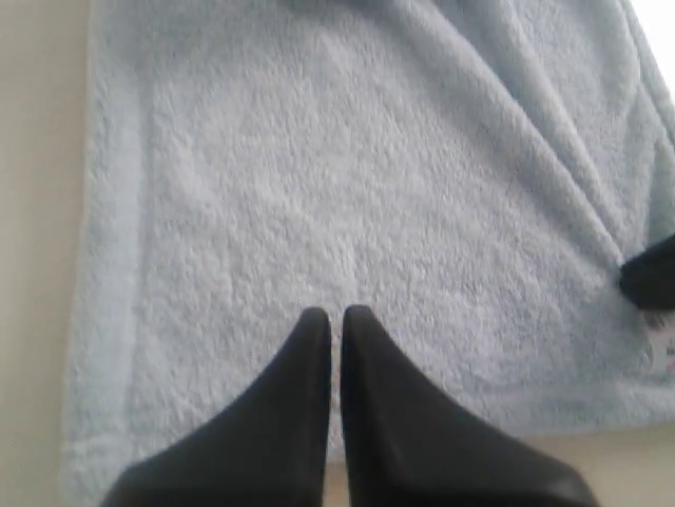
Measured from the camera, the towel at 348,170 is 24.8 cm away.
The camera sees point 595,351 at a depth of 25.6 cm.
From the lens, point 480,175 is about 27.0 cm away.
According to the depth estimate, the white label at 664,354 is 26.7 cm from the camera.
